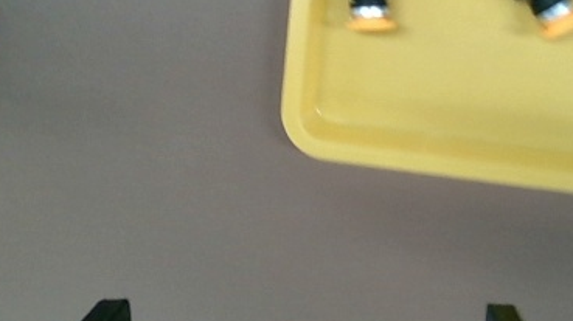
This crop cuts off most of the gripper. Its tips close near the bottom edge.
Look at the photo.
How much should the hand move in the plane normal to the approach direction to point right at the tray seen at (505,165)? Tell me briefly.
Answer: You'd move 0.134 metres right and 0.029 metres down.
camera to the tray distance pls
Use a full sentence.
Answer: From the look of it, the tray is 0.474 metres from the camera.
